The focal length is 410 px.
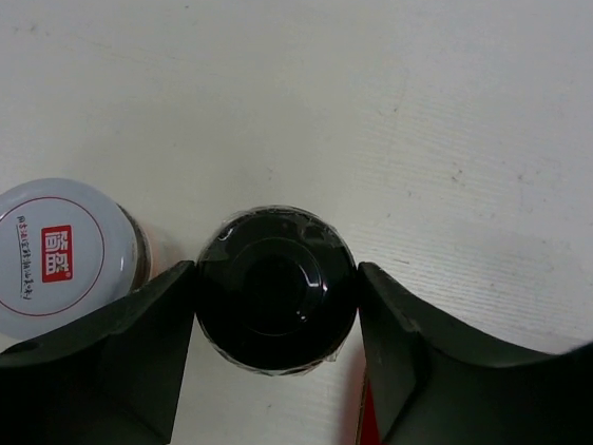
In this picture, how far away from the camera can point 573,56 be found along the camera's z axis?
0.957 feet

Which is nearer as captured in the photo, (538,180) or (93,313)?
(93,313)

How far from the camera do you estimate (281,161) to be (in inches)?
10.33

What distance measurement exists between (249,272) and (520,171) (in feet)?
0.721

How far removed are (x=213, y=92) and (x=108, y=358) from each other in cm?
22.2

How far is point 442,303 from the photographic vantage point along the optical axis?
0.822 feet

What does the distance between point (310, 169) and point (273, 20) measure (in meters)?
0.110

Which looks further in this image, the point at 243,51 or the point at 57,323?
the point at 243,51

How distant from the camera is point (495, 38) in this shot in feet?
0.954

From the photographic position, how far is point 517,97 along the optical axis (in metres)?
0.282

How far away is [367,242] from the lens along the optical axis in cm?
25.5

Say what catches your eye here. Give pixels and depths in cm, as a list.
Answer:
- silver-lidded jar [50, 253]: 15.0 cm
- small black-capped bottle [278, 321]: 12.9 cm

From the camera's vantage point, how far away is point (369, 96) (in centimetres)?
27.5

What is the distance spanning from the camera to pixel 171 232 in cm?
24.9

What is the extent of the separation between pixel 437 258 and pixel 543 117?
0.126m

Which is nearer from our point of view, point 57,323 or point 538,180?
point 57,323

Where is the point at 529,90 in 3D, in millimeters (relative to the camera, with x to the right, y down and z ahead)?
(160, -91, 284)

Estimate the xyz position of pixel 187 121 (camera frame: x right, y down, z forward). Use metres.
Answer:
(-0.071, -0.065, 0.264)
